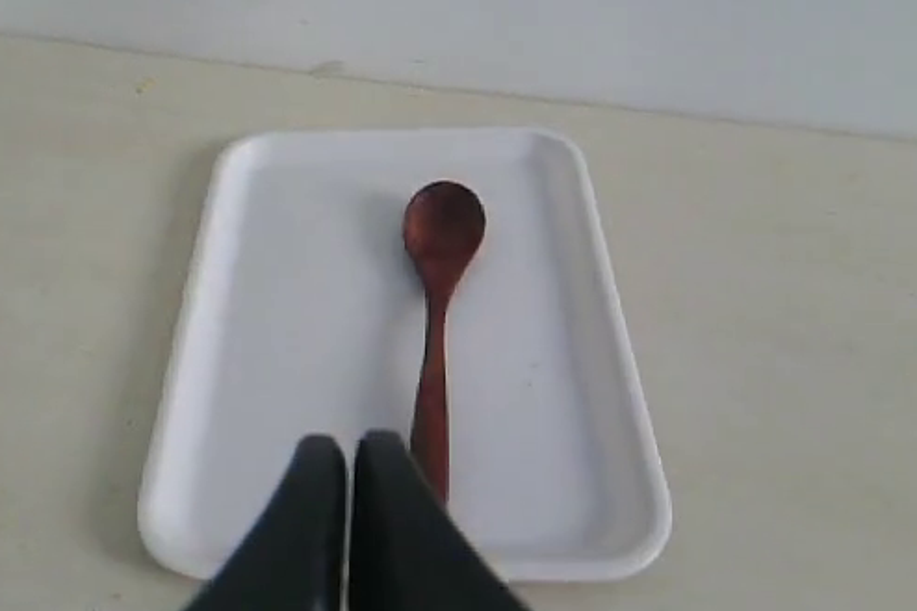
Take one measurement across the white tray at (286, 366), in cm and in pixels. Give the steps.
True span: about 20.1 cm
Opposite edges: (171, 354), (632, 354)
Span in pixels = 632 - 171 = 461 px
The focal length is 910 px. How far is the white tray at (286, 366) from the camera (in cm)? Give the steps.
Distance from the camera = focal length * true span / span in pixels = 910 * 20.1 / 461 = 39.7 cm
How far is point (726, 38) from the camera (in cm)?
48.2
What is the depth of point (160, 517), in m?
0.349
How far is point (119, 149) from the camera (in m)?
0.530
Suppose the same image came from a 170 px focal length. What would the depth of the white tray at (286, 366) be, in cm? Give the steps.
Distance from the camera = focal length * true span / span in pixels = 170 * 20.1 / 461 = 7.4 cm
